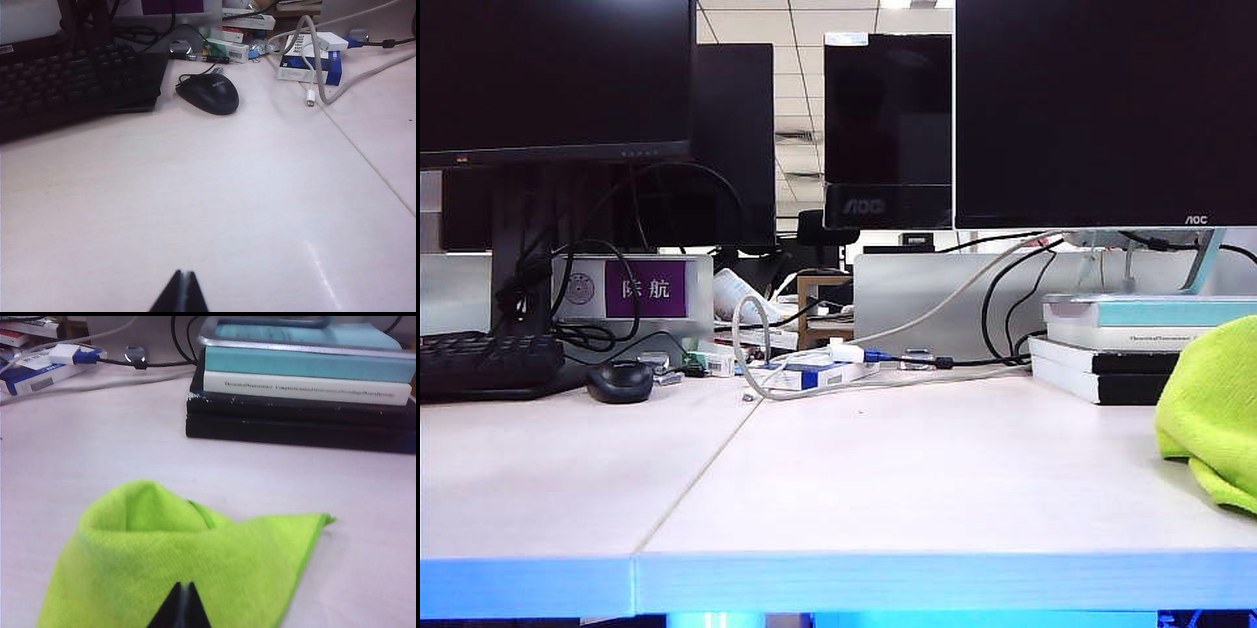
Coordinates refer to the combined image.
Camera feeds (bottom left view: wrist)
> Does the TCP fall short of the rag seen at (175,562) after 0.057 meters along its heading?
No.
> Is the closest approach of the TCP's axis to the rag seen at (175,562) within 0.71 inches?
No.
